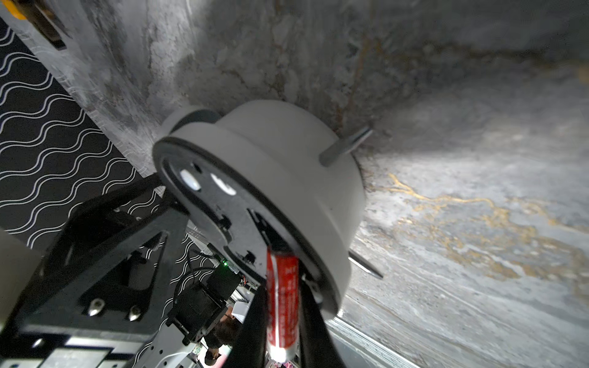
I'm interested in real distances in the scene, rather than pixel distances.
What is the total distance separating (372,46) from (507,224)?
8.1cm

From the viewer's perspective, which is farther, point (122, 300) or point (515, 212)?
point (122, 300)

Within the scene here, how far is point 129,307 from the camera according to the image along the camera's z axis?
12.6 centimetres

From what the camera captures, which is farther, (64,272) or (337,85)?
(64,272)

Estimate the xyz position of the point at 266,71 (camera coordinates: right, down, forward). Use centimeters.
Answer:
(-0.9, -4.9, 10.0)

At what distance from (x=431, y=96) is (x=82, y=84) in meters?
0.455

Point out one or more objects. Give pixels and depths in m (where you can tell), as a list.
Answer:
- alarm (287, 166)
- red battery (283, 270): 0.076 m

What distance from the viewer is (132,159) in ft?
1.502

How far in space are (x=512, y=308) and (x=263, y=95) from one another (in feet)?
0.526

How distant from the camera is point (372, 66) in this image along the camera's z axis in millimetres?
72

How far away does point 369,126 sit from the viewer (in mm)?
87

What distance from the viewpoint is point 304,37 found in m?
0.080

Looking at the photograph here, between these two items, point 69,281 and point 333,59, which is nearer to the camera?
point 333,59

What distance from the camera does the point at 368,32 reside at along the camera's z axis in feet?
0.219

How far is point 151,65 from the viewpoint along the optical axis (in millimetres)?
161

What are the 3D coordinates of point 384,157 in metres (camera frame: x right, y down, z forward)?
(0.044, -0.009, 0.091)

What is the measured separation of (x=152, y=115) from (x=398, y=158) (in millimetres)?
242

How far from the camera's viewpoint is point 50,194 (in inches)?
18.50
